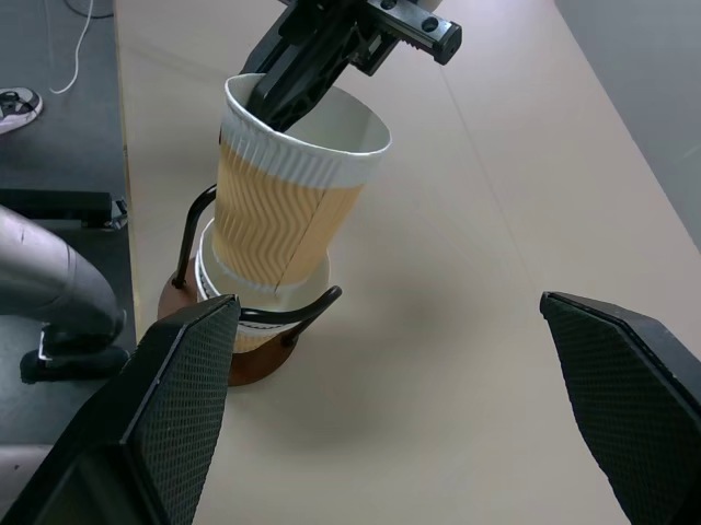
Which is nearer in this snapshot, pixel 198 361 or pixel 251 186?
pixel 198 361

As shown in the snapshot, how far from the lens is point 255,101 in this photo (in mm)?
186

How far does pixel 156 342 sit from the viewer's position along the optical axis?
0.071m

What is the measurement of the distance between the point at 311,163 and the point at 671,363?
0.417ft

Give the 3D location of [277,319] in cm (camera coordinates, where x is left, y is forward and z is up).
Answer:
(3.4, 22.2, -3.0)

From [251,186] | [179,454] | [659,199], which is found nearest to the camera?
[179,454]

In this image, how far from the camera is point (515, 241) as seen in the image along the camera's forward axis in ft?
1.643

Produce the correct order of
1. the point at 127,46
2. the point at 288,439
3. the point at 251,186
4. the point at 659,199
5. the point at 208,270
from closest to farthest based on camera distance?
the point at 251,186
the point at 208,270
the point at 288,439
the point at 127,46
the point at 659,199

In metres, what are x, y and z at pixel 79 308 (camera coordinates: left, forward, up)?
(0.331, 0.533, -0.058)

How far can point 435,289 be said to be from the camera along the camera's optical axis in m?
0.422

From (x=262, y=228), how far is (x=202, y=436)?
0.404 feet

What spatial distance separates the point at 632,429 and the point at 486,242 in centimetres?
42.8

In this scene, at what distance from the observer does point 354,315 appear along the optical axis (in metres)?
0.371

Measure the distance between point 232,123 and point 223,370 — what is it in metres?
0.107

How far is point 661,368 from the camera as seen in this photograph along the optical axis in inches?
2.58

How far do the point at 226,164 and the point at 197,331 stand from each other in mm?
116

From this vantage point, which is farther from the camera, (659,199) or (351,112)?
(659,199)

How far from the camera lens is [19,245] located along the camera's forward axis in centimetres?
40.9

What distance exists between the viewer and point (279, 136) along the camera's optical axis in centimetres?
15.5

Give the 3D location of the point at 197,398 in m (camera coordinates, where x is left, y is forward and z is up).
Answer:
(0.026, 0.076, -0.024)

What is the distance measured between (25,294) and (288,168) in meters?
0.414

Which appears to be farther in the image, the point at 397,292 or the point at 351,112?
the point at 397,292

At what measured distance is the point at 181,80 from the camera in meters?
0.397
